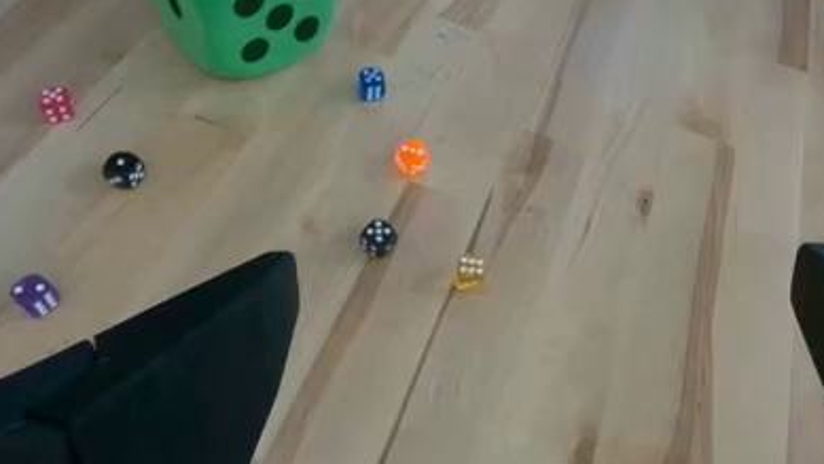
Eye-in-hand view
Of the two objects the orange die seen at [412, 153] and the tiny dice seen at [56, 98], which is at the smaller distance from the gripper's fingertips?
=> the orange die
So in this frame, is the gripper off to the left or the right of the blue die seen at [369, 77]?
=> right
In the wrist camera image, does the fist-sized green die seen at [242, 1] need to be moved right or left to be at the orange die seen at [412, 153]?
=> right
If the fist-sized green die seen at [242, 1] is your reference, is the blue die seen at [369, 77] up or down in this image?
=> down
